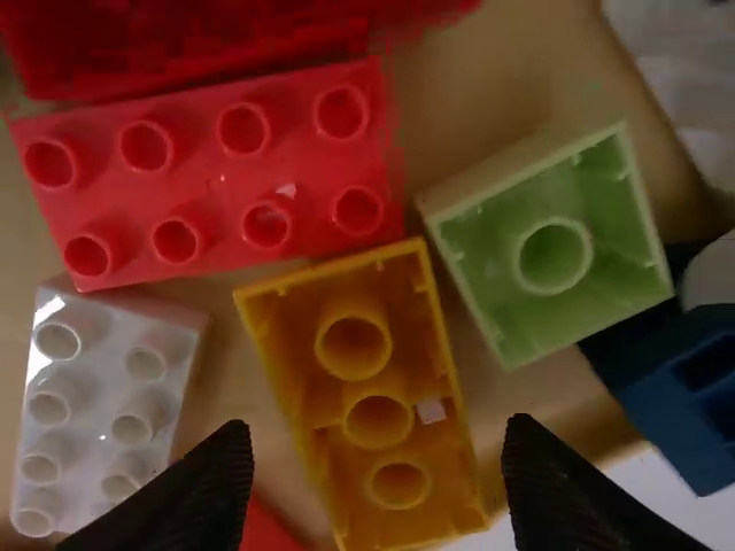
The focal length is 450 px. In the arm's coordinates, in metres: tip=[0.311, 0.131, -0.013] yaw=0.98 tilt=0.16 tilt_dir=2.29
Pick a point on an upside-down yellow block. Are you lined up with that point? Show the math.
Upside-down yellow block: at (392, 418)
Spot straight below the gripper: (379, 442)
Offset right in the picture ≈ 0.002 m
Offset up in the picture ≈ 0.008 m
Picture right, in the arm's axes = (cos(yaw), sin(yaw)) = (cos(0.98), sin(0.98)) = (0.557, 0.830)
Picture up, in the arm's axes = (-sin(yaw), cos(yaw)) = (-0.830, 0.557)
Move = offset right * picture right + offset up * picture up = 0.002 * (0.557, 0.830) + 0.008 * (-0.830, 0.557) = (-0.006, 0.006) m
New position = tip + move = (0.311, 0.131) + (-0.006, 0.006) = (0.305, 0.137) m
Distance to move = sqrt((-0.006)^2 + 0.006^2) = 0.008 m
Lined up (within 0.02 m)? 0.008 < 0.02, so yes
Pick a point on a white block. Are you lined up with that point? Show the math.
White block: at (98, 401)
Spot straight below the gripper: (379, 442)
Offset right in the picture ≈ -0.060 m
Offset up in the picture ≈ 0.009 m
Picture right, in the arm's axes = (cos(yaw), sin(yaw)) = (cos(0.98), sin(0.98)) = (0.557, 0.830)
Picture up, in the arm's axes = (-sin(yaw), cos(yaw)) = (-0.830, 0.557)
Move = offset right * picture right + offset up * picture up = -0.060 * (0.557, 0.830) + 0.009 * (-0.830, 0.557) = (-0.041, -0.045) m
New position = tip + move = (0.311, 0.131) + (-0.041, -0.045) = (0.270, 0.086) m
Distance to move = sqrt((-0.041)^2 + (-0.045)^2) = 0.061 m
Lined up (within 0.02 m)? 0.061 >= 0.02, so no
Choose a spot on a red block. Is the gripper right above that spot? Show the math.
Red block: at (219, 173)
Spot straight below the gripper: (379, 442)
Offset right in the picture ≈ -0.028 m
Offset up in the picture ≈ 0.056 m
Picture right, in the arm's axes = (cos(yaw), sin(yaw)) = (cos(0.98), sin(0.98)) = (0.557, 0.830)
Picture up, in the arm's axes = (-sin(yaw), cos(yaw)) = (-0.830, 0.557)
Move = offset right * picture right + offset up * picture up = -0.028 * (0.557, 0.830) + 0.056 * (-0.830, 0.557) = (-0.062, 0.008) m
New position = tip + move = (0.311, 0.131) + (-0.062, 0.008) = (0.249, 0.139) m
Distance to move = sqrt((-0.062)^2 + 0.008^2) = 0.063 m
Lined up (within 0.02 m)? 0.063 >= 0.02, so no
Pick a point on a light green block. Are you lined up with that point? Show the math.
Light green block: at (554, 246)
Spot straight below the gripper: (379, 442)
Offset right in the picture ≈ 0.030 m
Offset up in the picture ≈ 0.043 m
Picture right, in the arm's axes = (cos(yaw), sin(yaw)) = (cos(0.98), sin(0.98)) = (0.557, 0.830)
Picture up, in the arm's axes = (-sin(yaw), cos(yaw)) = (-0.830, 0.557)
Move = offset right * picture right + offset up * picture up = 0.030 * (0.557, 0.830) + 0.043 * (-0.830, 0.557) = (-0.019, 0.049) m
New position = tip + move = (0.311, 0.131) + (-0.019, 0.049) = (0.292, 0.180) m
Distance to move = sqrt((-0.019)^2 + 0.049^2) = 0.053 m
Lined up (within 0.02 m)? 0.053 >= 0.02, so no
